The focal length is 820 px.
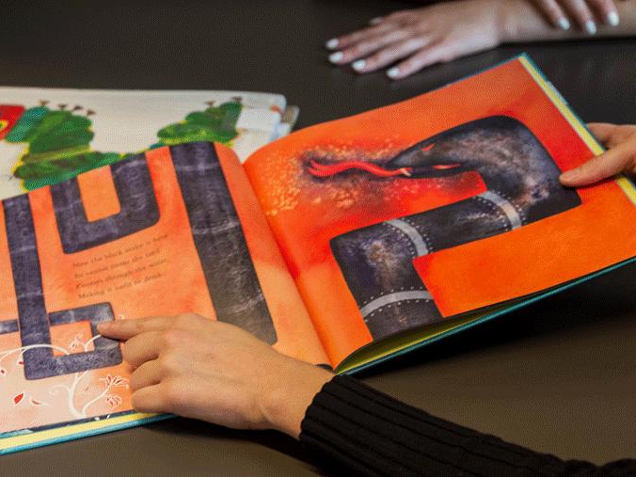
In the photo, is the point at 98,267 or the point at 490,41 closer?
the point at 98,267

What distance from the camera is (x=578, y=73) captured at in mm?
1073

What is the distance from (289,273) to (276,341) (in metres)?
0.07

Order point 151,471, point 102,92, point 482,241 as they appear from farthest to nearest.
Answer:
point 102,92 > point 482,241 > point 151,471

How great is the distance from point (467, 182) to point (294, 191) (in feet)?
0.52

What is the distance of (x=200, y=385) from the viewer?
24.0 inches

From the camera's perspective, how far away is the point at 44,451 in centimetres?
61

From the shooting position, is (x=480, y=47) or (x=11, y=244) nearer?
(x=11, y=244)

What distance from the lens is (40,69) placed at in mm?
1104

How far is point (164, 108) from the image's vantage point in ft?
3.15

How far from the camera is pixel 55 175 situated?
0.85 metres

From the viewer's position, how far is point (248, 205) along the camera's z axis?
756 millimetres

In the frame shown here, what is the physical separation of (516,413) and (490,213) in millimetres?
177

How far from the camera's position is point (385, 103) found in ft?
3.39

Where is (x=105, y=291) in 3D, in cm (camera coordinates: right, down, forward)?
(-18, 5, 70)

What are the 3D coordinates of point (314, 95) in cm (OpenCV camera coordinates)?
(0, -18, 105)

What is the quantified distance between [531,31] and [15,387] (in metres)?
0.82

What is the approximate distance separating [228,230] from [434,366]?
0.70 ft

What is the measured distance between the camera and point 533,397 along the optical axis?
2.11ft

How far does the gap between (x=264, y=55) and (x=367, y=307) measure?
1.89 feet

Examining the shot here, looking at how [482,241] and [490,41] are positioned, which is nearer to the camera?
[482,241]

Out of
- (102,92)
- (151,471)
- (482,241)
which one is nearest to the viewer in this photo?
(151,471)

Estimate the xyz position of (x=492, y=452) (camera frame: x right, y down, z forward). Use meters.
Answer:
(0.12, 0.14, 0.56)
